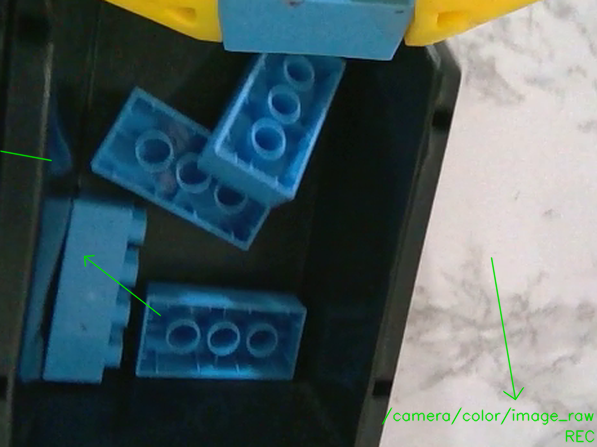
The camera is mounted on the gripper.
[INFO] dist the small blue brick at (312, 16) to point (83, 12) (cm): 12.0
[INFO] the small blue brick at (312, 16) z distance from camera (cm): 7.1
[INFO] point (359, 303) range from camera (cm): 17.9
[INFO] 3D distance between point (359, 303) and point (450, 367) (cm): 12.8
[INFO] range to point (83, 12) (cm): 16.1
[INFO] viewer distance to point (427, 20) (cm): 8.0
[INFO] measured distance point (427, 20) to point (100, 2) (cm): 15.0
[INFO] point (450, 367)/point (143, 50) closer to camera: point (143, 50)
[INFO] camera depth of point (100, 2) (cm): 18.6
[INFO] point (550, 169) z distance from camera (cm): 27.0
